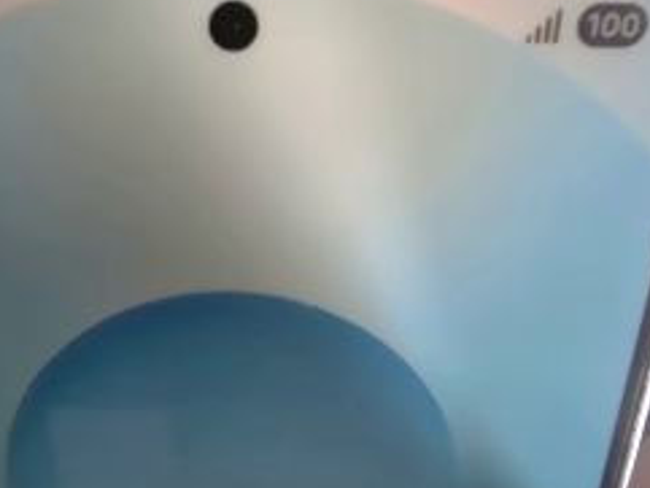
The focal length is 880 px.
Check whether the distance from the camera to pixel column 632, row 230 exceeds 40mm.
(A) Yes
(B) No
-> A
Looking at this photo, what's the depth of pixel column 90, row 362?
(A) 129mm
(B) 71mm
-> B
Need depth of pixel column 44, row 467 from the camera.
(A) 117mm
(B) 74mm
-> B
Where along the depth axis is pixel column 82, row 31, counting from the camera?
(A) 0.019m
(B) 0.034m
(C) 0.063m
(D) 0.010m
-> C
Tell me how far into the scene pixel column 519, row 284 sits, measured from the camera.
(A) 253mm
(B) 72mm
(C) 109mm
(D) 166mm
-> B
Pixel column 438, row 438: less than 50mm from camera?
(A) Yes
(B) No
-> B
